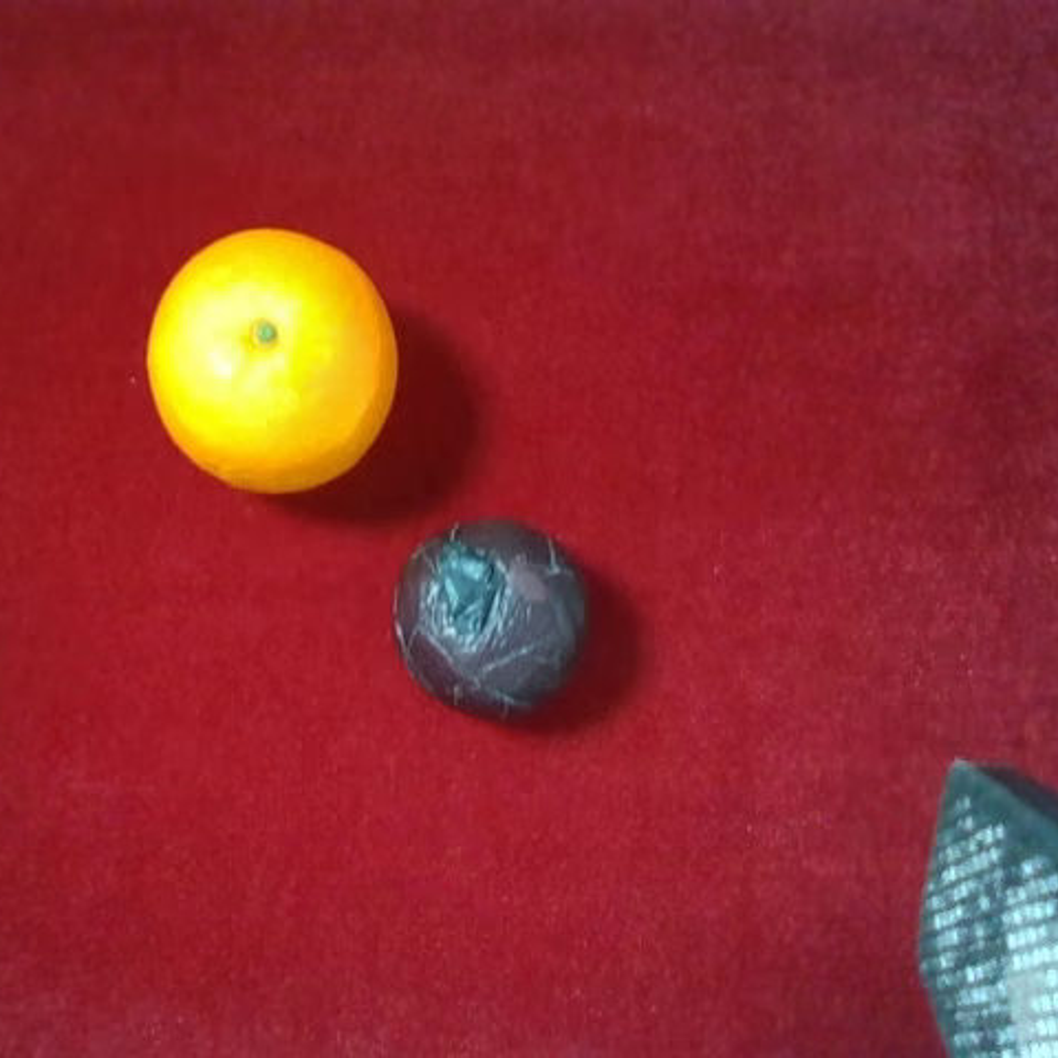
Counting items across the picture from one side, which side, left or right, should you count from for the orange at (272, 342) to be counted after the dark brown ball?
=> right
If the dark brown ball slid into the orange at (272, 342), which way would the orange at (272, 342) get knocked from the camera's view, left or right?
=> left
